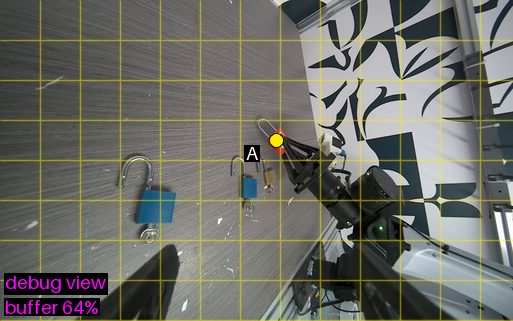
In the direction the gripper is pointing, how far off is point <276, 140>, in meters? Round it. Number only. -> 0.30
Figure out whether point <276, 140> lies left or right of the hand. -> right
